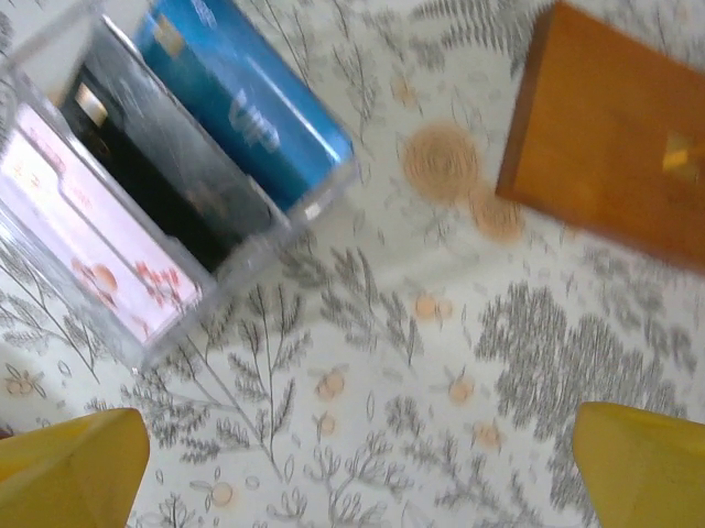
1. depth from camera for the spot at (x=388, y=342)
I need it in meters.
Roughly 0.217 m.
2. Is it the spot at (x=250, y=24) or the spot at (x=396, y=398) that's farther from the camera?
The spot at (x=396, y=398).
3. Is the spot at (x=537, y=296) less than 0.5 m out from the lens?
Yes.
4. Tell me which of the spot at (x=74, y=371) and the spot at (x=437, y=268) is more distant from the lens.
The spot at (x=437, y=268).
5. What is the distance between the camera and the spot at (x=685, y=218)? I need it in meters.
Roughly 0.253 m.
